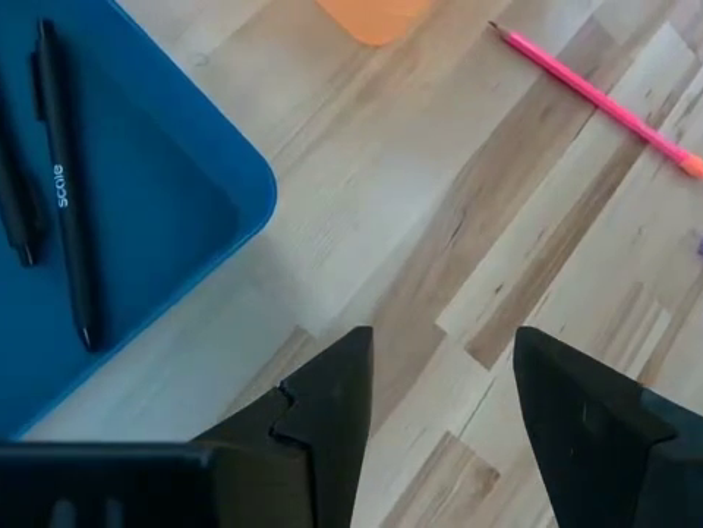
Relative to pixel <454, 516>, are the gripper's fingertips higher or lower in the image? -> higher
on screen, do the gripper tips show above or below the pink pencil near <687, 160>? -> below
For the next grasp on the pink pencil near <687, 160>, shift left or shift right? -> right
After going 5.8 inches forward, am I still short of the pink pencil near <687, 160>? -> yep
